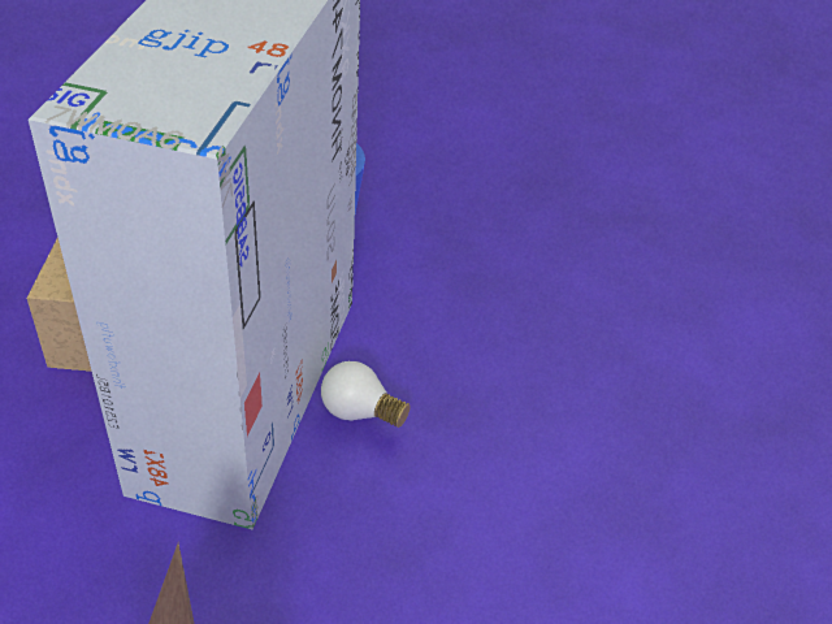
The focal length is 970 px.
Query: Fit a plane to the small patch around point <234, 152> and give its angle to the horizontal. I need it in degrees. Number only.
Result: 90
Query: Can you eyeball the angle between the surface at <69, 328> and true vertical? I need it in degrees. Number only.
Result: 0
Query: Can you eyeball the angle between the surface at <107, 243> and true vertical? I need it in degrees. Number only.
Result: 0
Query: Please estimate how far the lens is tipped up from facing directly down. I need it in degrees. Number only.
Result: 45
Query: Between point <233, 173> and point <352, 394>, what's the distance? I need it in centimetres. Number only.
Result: 16.2
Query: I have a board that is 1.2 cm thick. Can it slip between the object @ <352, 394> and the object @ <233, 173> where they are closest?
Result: No.
